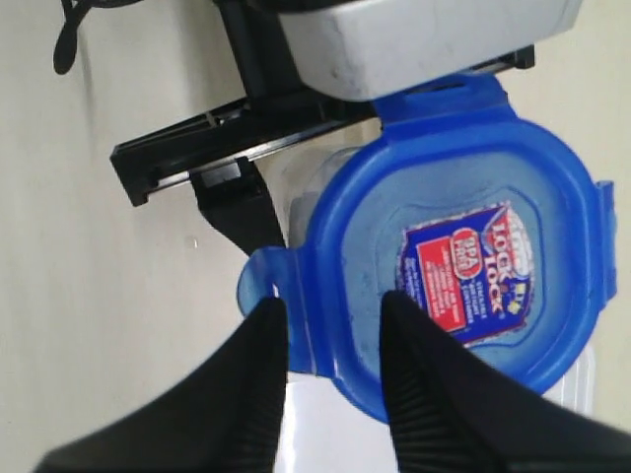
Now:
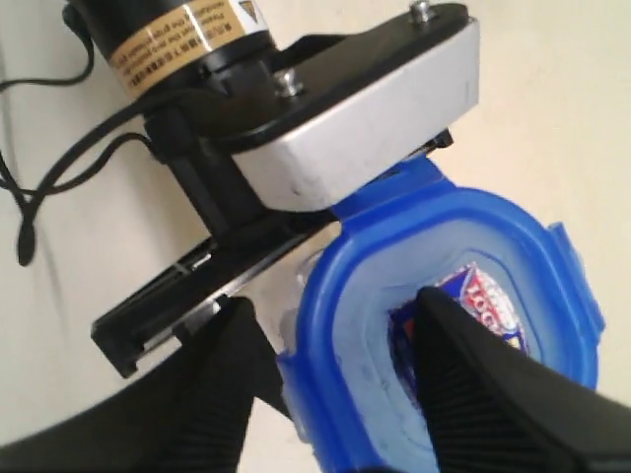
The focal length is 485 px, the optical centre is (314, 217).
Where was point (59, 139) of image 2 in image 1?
out of view
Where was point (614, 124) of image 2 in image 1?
out of view
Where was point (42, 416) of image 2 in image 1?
[64, 217]
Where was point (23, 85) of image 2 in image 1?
out of view
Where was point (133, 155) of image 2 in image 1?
out of view
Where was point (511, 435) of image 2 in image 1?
on the gripper
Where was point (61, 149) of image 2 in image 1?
out of view
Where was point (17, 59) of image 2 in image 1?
out of view
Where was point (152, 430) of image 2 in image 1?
on the gripper
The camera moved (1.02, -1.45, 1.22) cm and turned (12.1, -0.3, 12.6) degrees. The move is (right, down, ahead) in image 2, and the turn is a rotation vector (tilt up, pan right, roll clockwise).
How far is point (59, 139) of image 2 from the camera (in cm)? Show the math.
Match in image 1: out of view, so can't triangulate
Depth ≈ 24.4 cm
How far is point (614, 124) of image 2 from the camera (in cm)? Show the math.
Match in image 1: out of view, so can't triangulate
Depth ≈ 33.9 cm
